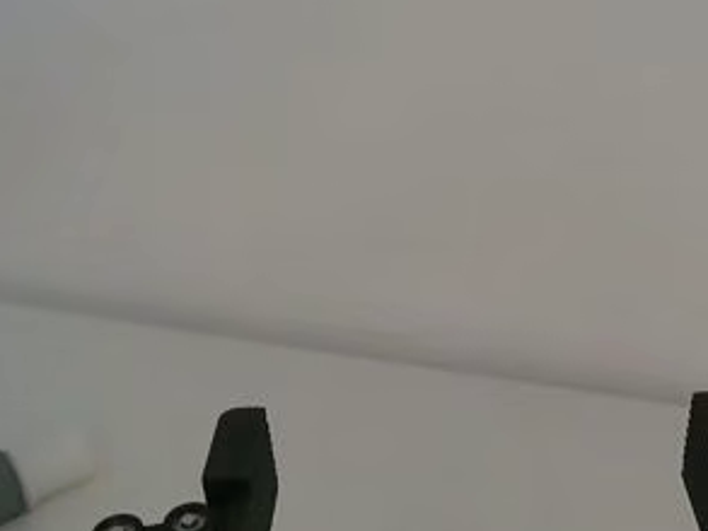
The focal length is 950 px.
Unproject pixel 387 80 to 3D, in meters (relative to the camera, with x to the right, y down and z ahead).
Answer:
(0.015, -0.077, 0.403)

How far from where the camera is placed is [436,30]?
1.263 ft

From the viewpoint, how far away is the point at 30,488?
35.6cm

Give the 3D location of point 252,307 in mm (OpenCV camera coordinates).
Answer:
(-49, 21, 477)

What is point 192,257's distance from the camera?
480 mm

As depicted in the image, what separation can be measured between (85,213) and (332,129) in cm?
14.6

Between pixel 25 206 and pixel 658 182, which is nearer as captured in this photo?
pixel 658 182

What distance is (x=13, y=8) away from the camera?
0.455m

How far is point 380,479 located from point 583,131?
0.161m

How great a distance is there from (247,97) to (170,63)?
38 millimetres

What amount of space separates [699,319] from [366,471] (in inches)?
6.20

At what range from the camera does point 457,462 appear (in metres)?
0.368

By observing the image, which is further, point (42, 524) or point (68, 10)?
point (68, 10)

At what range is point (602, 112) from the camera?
375mm

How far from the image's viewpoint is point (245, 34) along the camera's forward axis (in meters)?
0.418

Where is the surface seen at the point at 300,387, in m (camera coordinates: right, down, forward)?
(-0.023, 0.054, 0.419)

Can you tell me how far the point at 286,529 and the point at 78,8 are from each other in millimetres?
252

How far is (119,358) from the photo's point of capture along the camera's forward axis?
450 millimetres

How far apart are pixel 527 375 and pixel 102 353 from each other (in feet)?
0.652

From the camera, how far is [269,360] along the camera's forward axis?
441mm
